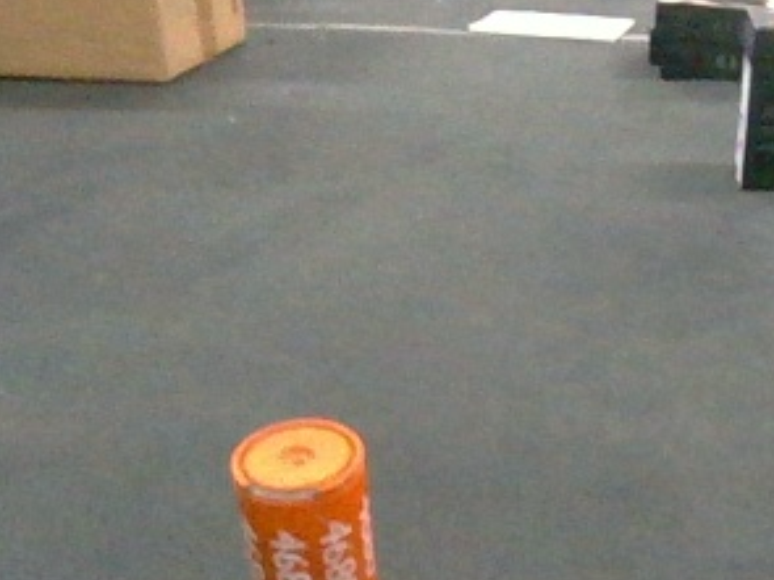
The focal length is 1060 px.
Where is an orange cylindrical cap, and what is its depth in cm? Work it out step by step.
Location: (300, 468)
Edges: (248, 549), (370, 532)
Span in the image = sqrt((370 - 248)**2 + (549 - 532)**2) = 123 px
True span ~ 4.3 cm
Depth = focal length * true span / span in the image = 1060 * 4.3 / 123 = 37.1 cm
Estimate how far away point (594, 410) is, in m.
0.56
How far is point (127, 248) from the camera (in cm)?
75.1
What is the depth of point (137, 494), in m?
0.48
